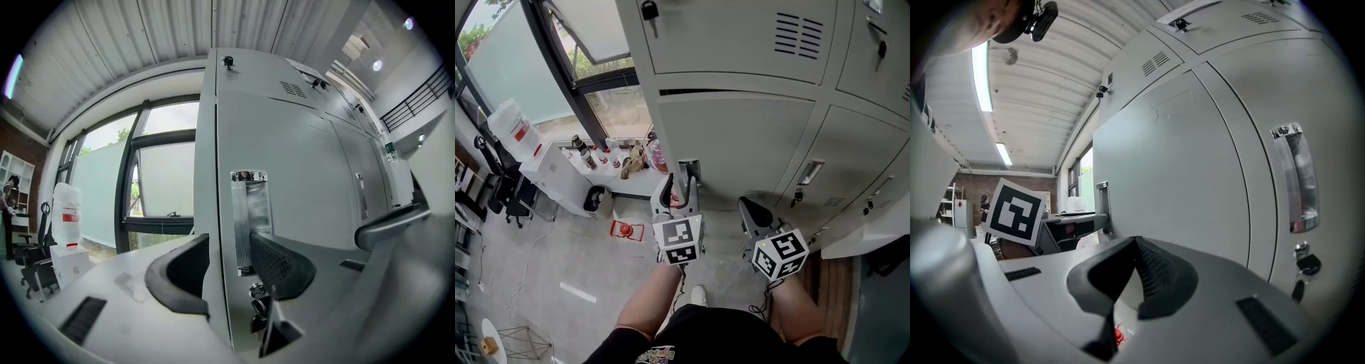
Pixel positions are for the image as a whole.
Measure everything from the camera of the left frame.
1. Which lies at the greater depth: pixel <292, 108> or the handle seen at <251, 220>?
Pixel <292, 108>
2. For my depth test, please say which of pixel <149, 118> and the door seen at <305, 178> is the farther object.
Pixel <149, 118>
3. Report the point-to-point distance between the handle seen at <251, 220> and the door seen at <305, 178>. In inches, please. Round it.
Approx. 4 in
4. Which has the larger distance to the camera, pixel <305, 167> or pixel <128, 180>?
Pixel <128, 180>
